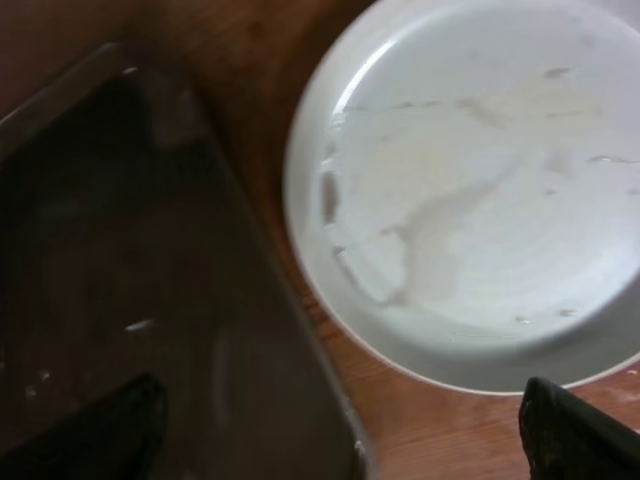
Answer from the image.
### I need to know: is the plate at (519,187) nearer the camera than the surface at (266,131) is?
yes

